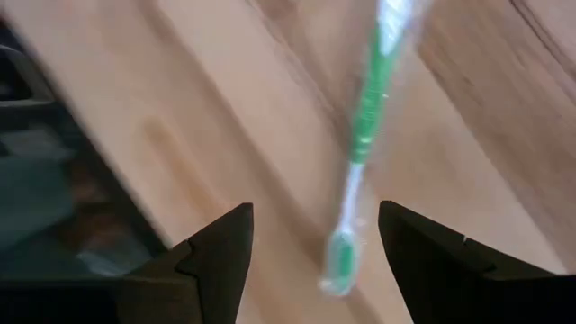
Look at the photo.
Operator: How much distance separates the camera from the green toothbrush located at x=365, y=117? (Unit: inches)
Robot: 5.4 in
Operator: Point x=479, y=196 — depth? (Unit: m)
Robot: 0.130 m
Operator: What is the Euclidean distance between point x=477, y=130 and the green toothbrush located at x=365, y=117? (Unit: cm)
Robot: 4.7 cm
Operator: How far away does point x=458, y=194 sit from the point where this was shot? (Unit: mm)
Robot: 133 mm
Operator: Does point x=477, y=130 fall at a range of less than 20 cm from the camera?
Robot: yes
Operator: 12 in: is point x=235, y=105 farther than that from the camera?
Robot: no
